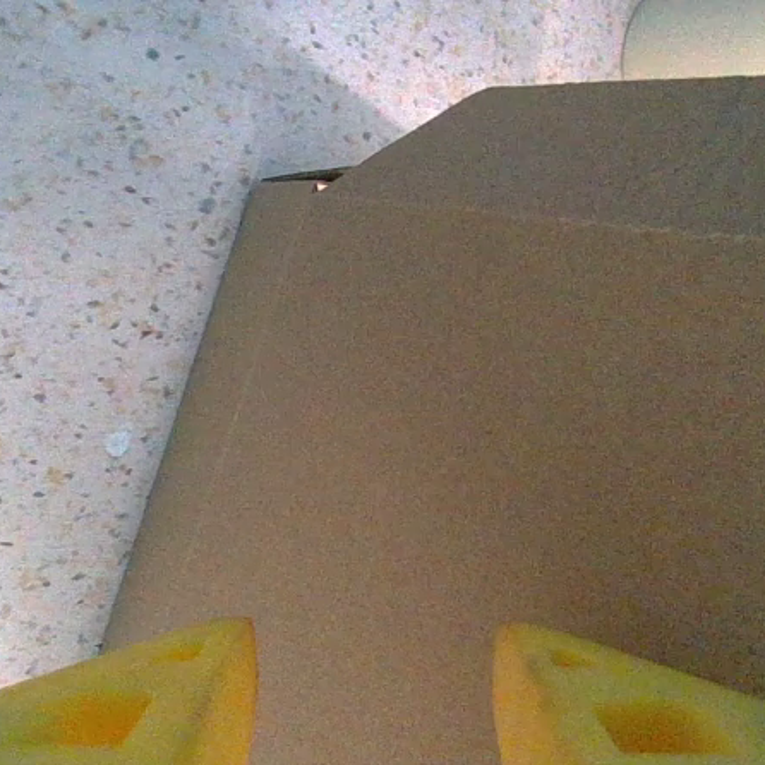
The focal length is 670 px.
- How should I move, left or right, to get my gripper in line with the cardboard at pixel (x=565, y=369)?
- right
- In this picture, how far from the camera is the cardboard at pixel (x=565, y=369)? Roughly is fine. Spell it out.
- ten centimetres
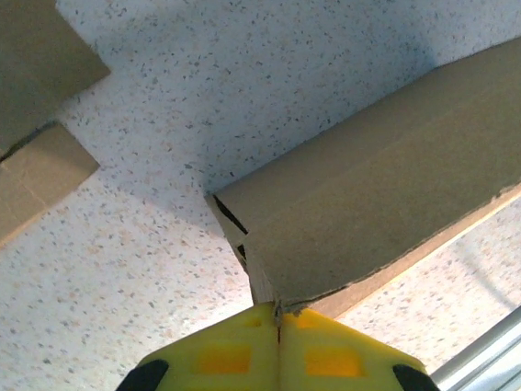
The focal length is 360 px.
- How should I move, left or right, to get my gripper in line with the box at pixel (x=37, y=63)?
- left
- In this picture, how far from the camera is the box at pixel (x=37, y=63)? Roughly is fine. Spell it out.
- twenty centimetres
